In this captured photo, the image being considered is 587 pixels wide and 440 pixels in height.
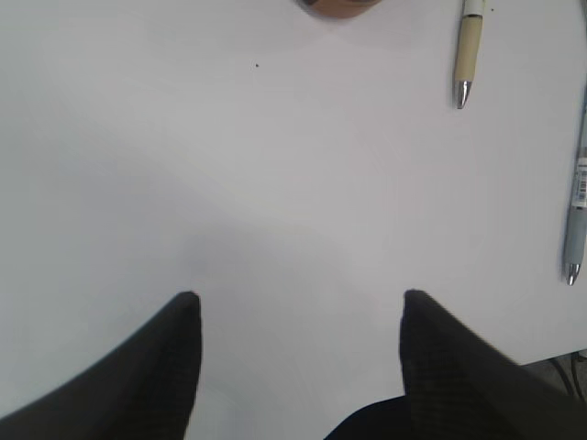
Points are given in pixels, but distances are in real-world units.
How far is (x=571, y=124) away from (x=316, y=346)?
0.743 feet

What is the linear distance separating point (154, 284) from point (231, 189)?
0.215 feet

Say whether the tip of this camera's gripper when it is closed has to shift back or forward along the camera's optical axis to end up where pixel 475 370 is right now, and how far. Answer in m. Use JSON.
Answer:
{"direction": "back", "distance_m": 0.040}

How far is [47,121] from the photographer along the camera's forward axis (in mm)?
221

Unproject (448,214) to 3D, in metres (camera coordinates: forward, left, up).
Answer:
(0.291, -0.099, -0.006)

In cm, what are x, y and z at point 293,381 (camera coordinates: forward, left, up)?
(27.3, 0.0, -10.6)

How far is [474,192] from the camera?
11.58 inches

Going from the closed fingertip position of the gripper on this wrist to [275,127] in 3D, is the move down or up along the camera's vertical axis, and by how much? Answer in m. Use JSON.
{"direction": "up", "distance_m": 0.075}

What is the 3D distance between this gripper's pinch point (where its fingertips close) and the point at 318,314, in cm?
15.6

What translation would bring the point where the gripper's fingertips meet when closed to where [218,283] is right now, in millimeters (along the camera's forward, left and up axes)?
(132, 44, -12)

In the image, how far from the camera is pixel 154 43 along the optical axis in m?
0.230

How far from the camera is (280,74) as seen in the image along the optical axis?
249 mm

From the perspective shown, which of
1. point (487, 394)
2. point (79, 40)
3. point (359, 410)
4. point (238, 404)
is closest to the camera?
point (487, 394)

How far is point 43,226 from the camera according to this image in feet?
0.738

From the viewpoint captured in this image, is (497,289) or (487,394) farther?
(497,289)

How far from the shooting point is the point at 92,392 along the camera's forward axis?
0.074m

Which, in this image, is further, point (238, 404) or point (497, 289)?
point (497, 289)

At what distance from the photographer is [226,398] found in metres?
0.262

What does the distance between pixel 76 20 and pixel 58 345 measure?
16.2 cm

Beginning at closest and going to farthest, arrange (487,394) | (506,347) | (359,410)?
(487,394) → (359,410) → (506,347)

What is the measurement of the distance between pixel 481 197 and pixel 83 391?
274 millimetres

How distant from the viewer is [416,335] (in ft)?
0.347

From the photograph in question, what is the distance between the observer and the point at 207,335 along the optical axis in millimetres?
254

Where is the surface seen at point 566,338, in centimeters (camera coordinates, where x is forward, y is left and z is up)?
(32.8, -19.7, -9.6)

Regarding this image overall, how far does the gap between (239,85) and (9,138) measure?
0.376 ft

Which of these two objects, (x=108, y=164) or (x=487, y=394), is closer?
(x=487, y=394)

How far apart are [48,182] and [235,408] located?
161 millimetres
